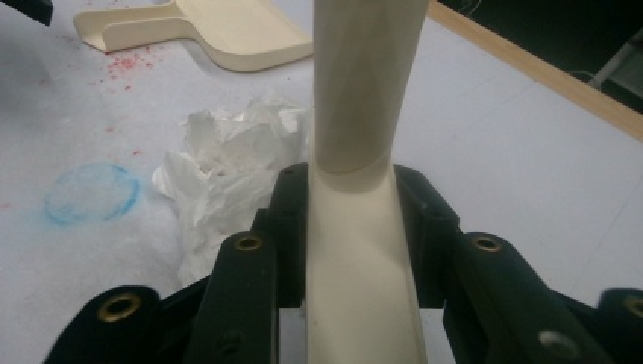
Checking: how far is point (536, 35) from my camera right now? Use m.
Depth: 1.464 metres.
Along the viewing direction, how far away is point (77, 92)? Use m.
Point (77, 92) sits about 0.239 metres away.
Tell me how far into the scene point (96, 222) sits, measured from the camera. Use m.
Approximately 0.180 metres.
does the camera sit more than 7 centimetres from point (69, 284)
Yes.
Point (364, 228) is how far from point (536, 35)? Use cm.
180.4 centimetres
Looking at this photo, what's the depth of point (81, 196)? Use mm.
That's 188 millimetres.
